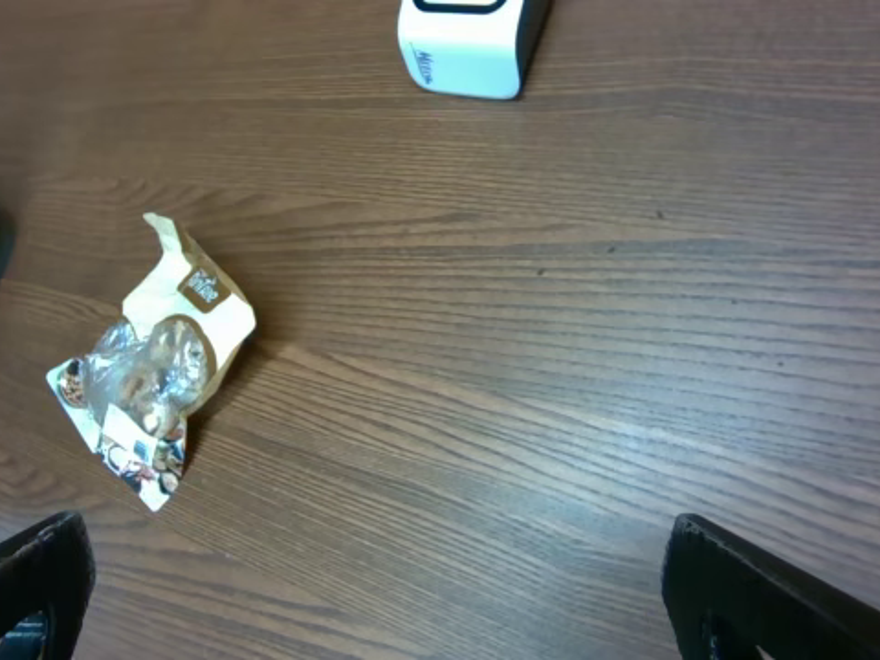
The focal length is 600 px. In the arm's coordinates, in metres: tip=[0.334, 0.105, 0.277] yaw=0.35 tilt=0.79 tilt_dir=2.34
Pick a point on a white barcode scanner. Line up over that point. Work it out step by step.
White barcode scanner: pixel (466, 37)
Where the gripper would land: (562, 510)
Offset right in the picture ≈ -0.032 m
Offset up in the picture ≈ 0.303 m
Picture right, in the arm's axes = (cos(yaw), sin(yaw)) = (cos(0.35), sin(0.35)) = (0.939, 0.343)
Picture up, in the arm's axes = (-sin(yaw), cos(yaw)) = (-0.343, 0.939)
Move = offset right × picture right + offset up × picture up = -0.032 × (0.939, 0.343) + 0.303 × (-0.343, 0.939) = (-0.134, 0.274) m
New position = tip + move = (0.334, 0.105) + (-0.134, 0.274) = (0.200, 0.379) m
Distance to move = √((-0.134)² + 0.274²) = 0.305 m
Already lined up (within 0.02 m)? 0.305 ≥ 0.02, so no
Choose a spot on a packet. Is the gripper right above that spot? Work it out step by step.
Packet: pixel (129, 387)
Where the gripper would land: (562, 510)
Offset right in the picture ≈ -0.315 m
Offset up in the picture ≈ 0.090 m
Picture right, in the arm's axes = (cos(yaw), sin(yaw)) = (cos(0.35), sin(0.35)) = (0.939, 0.343)
Picture up, in the arm's axes = (-sin(yaw), cos(yaw)) = (-0.343, 0.939)
Move = offset right × picture right + offset up × picture up = -0.315 × (0.939, 0.343) + 0.090 × (-0.343, 0.939) = (-0.327, -0.024) m
New position = tip + move = (0.334, 0.105) + (-0.327, -0.024) = (0.007, 0.081) m
Distance to move = √((-0.327)² + (-0.024)²) = 0.328 m
Lined up (within 0.02 m)? 0.328 ≥ 0.02, so no
